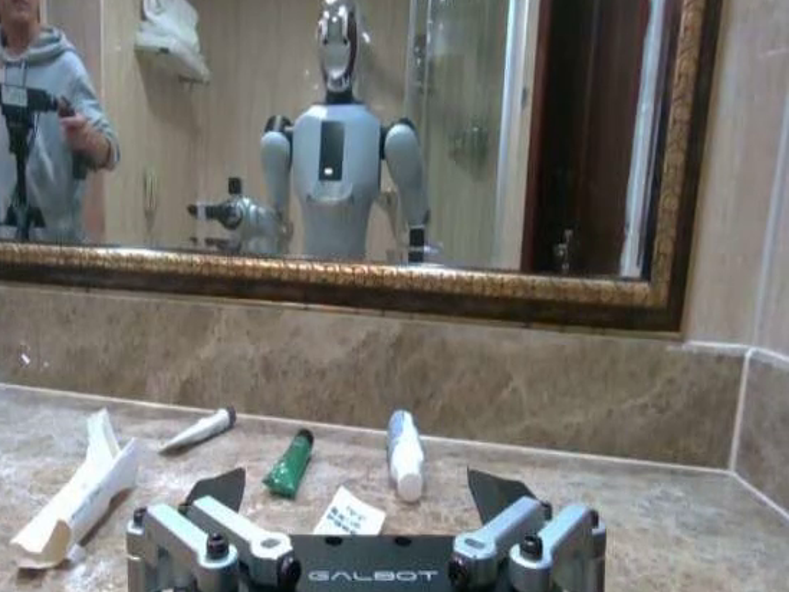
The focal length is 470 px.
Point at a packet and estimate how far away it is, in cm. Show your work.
Position in the image: (79, 496)
Edges: (37, 570), (117, 442)
Apparent size = sqrt((117 - 37)**2 + (570 - 442)**2) = 151 px
Actual size ~ 13.5 cm
Distance = focal length * actual size / apparent size = 470 * 13.5 / 151 = 42.0 cm
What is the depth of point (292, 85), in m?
2.69
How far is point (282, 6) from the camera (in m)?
2.66
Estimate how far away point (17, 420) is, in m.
0.64
